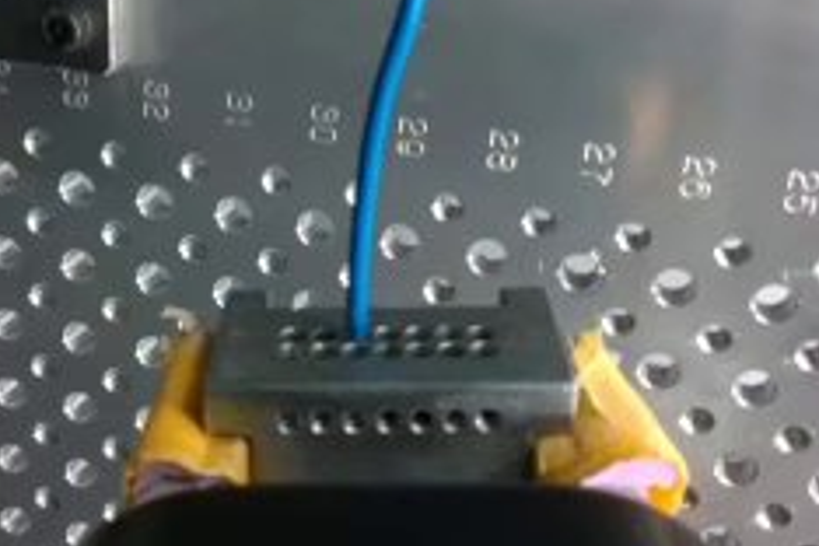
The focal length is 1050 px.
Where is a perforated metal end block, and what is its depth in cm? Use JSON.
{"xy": [421, 404], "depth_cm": 11.3}
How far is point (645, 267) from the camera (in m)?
0.225
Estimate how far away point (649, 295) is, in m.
0.226
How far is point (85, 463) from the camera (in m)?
0.283
